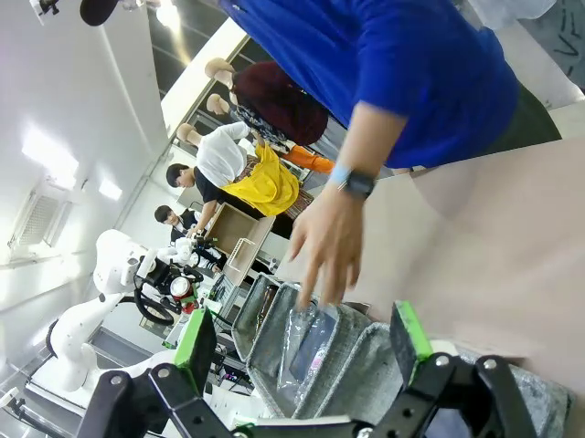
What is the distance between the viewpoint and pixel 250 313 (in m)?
1.04

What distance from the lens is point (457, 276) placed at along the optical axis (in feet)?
1.40

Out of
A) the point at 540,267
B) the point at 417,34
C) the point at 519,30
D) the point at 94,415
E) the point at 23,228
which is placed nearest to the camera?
the point at 94,415

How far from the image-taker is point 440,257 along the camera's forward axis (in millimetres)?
481

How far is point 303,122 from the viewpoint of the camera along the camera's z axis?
6.948ft

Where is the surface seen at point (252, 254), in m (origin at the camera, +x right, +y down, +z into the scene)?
(-0.283, 0.195, 2.334)

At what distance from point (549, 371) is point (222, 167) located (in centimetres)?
240.3

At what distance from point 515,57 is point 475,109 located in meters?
0.63

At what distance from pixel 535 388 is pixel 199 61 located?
247.37 inches

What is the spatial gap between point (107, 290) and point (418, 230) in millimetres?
806

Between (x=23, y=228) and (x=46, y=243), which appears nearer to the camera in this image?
(x=23, y=228)

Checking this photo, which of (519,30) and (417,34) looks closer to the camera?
(417,34)

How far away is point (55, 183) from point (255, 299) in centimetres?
260.4

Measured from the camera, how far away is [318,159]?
3046 mm

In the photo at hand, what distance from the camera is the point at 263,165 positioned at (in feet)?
8.48

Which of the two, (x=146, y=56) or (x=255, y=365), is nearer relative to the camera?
(x=255, y=365)

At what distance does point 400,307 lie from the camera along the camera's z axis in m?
0.14

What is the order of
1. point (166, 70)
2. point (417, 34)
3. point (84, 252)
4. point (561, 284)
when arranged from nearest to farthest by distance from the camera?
1. point (561, 284)
2. point (417, 34)
3. point (84, 252)
4. point (166, 70)

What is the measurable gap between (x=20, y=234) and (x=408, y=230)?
296.7cm

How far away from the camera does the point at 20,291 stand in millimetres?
2518

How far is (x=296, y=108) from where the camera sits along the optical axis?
80.77 inches

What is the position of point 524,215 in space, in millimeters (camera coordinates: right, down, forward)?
(303, -14, 359)

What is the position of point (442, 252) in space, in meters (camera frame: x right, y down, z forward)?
(0.235, 0.040, 0.482)
